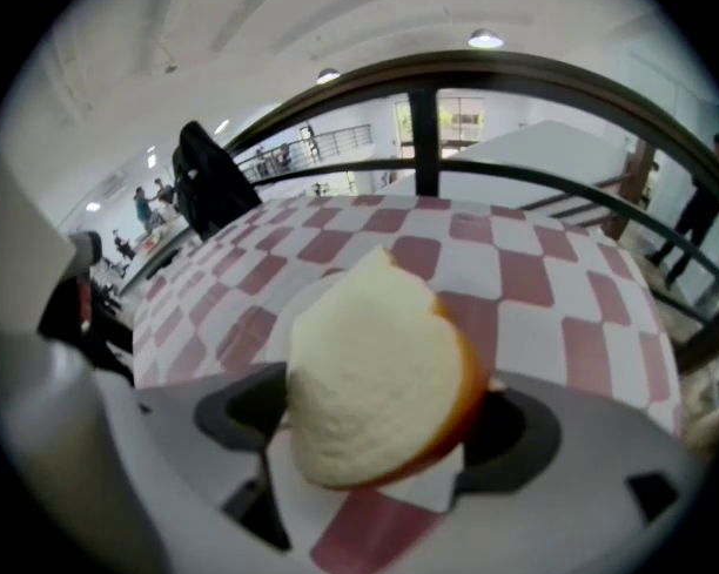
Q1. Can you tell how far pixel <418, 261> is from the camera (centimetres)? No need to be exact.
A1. It's 21 cm away.

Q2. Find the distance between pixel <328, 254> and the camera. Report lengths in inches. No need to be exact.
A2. The camera is 10 in from pixel <328, 254>.

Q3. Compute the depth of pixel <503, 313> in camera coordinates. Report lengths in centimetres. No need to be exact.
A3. Close to 14 cm.

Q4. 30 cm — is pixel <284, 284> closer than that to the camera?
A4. yes

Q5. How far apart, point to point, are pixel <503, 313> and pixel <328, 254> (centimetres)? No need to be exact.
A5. Around 23 cm.

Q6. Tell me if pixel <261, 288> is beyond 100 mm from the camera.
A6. yes

